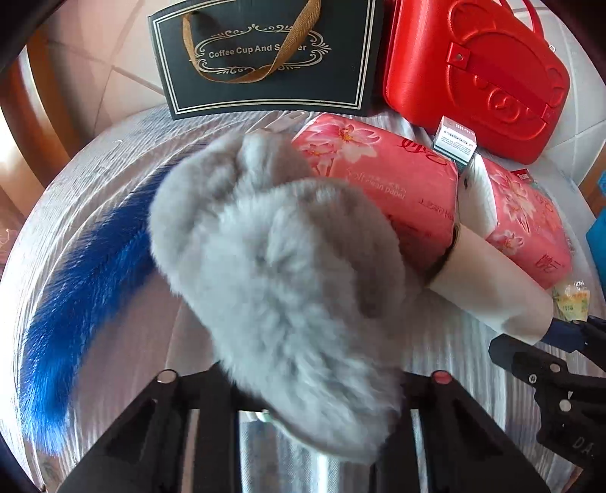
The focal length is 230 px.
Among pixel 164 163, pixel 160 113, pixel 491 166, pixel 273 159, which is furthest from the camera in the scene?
pixel 160 113

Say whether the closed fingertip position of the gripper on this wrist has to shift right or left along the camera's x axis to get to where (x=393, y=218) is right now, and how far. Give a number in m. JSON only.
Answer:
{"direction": "right", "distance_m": 0.046}

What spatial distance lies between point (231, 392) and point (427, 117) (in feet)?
0.993

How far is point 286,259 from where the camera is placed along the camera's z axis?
0.068 m

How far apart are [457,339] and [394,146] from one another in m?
0.133

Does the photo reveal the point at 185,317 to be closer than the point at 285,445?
No

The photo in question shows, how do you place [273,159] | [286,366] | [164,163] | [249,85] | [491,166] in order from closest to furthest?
[286,366] < [273,159] < [491,166] < [164,163] < [249,85]

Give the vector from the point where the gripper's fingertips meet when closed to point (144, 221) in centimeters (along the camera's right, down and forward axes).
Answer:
(-11.4, -6.0, 0.8)

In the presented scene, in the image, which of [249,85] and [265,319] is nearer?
[265,319]

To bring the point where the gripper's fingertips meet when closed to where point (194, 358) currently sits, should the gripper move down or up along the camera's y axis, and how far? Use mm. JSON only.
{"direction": "down", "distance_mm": 23}

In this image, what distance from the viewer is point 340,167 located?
122 millimetres

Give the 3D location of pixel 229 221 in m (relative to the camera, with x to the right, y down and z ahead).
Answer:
(-0.025, -0.012, 0.077)

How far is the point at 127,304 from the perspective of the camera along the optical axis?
0.127 metres

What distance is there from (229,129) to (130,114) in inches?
12.70

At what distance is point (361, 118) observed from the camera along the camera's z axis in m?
0.249

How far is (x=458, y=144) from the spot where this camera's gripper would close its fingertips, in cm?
19.2

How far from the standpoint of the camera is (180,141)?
0.726ft

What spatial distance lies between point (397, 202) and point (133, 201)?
0.592ft

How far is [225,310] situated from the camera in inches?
2.78

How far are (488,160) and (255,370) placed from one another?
227mm

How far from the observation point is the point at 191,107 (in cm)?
24.4

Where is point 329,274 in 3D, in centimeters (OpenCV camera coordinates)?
(0.8, 0.5, 6.7)

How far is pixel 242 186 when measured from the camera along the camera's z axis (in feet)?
0.271

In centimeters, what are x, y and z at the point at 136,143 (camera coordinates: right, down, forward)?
(-23.2, -15.7, 23.6)

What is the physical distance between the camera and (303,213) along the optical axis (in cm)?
7.2
